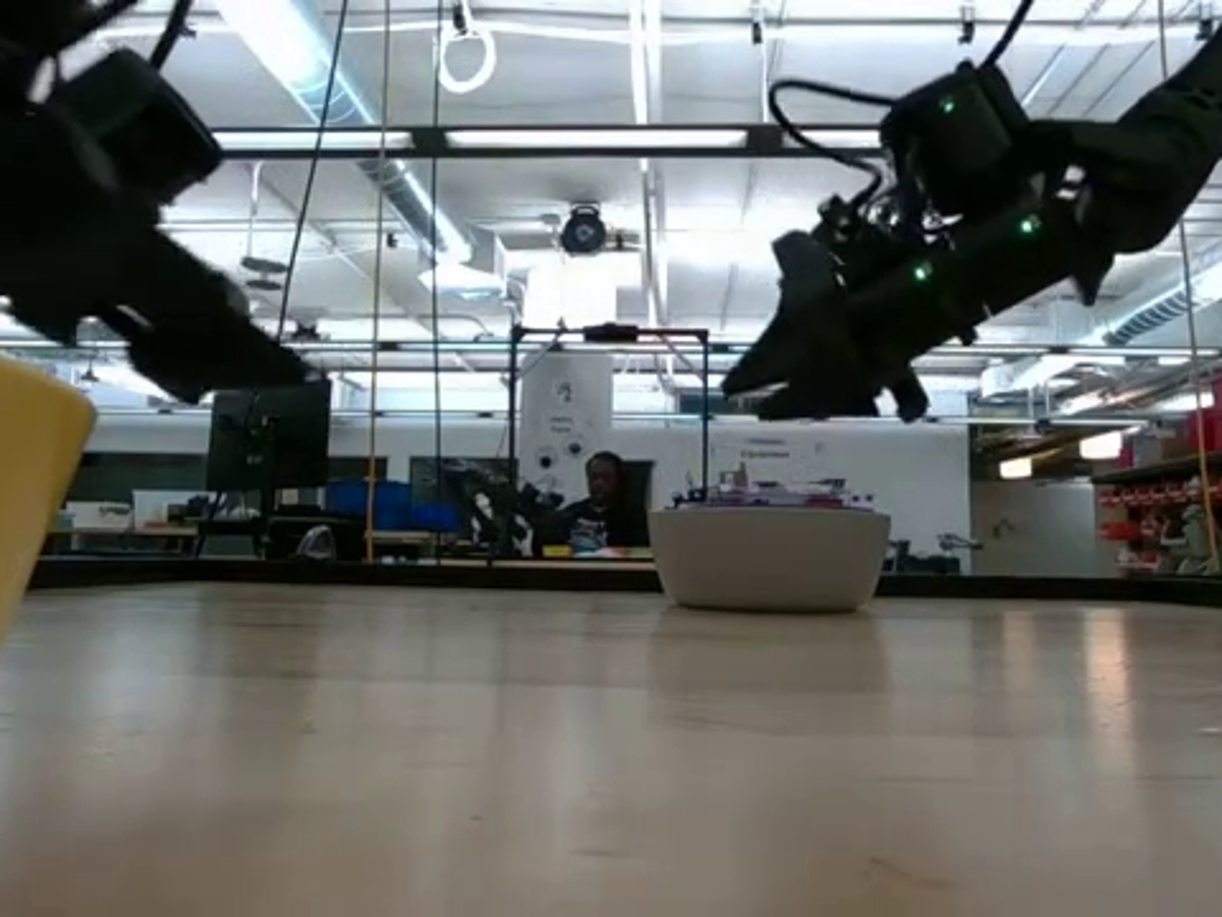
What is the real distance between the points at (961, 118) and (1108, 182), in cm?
8.4
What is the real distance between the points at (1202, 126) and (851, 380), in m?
0.223
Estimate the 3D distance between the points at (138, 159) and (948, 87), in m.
0.406
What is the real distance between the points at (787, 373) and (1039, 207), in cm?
15.7
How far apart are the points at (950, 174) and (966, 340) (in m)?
0.094
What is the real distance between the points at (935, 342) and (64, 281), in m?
0.416
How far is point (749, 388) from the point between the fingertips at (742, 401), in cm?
3.7
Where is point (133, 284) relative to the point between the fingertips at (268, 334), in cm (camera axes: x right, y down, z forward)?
-2.6, -1.1, -4.2
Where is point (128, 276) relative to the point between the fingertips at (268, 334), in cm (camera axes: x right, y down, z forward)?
-2.8, -1.3, -4.2
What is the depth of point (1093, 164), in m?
0.426
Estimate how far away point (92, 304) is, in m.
0.341
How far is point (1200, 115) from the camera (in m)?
0.419
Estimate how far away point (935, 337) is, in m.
0.477
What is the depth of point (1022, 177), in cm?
45.5
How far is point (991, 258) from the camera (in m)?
0.449
